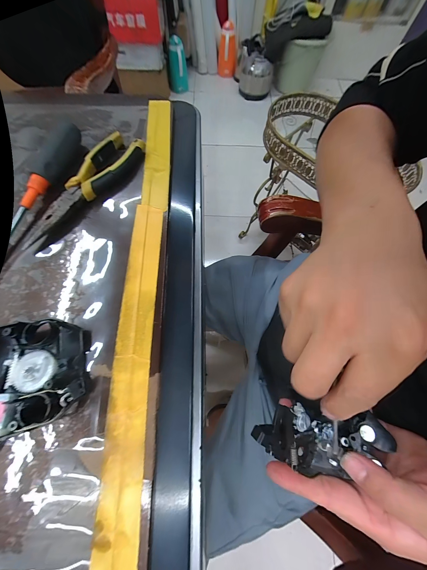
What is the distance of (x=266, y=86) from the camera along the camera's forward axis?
183.5 cm

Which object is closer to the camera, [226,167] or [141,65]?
[226,167]

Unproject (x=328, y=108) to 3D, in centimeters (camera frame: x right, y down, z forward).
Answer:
(40.8, -62.7, 75.0)

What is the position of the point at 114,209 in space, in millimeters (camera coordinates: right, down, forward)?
(-123, -94, 263)

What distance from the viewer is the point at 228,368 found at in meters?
0.942

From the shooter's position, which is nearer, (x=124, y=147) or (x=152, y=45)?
(x=124, y=147)

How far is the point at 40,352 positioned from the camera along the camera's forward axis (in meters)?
0.188

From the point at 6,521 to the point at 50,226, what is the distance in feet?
0.862

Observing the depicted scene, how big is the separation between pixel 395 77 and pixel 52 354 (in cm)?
42.4

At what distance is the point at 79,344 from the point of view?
204mm

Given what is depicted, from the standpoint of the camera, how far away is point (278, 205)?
0.406 m

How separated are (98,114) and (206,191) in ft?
4.019

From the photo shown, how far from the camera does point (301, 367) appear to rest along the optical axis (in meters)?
0.130

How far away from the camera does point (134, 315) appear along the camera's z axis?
0.218 meters

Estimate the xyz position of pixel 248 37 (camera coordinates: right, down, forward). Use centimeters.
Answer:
(29.8, -210.1, 179.3)

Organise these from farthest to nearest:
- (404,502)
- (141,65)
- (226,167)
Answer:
(141,65), (226,167), (404,502)

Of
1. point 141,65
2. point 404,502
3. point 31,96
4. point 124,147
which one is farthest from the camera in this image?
point 141,65

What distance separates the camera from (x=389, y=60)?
0.224m

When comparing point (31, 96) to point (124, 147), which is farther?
point (31, 96)

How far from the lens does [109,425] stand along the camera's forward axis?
0.601ft

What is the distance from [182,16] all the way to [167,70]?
57.6 centimetres

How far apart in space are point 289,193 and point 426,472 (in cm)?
107.0

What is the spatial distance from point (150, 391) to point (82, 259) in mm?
162
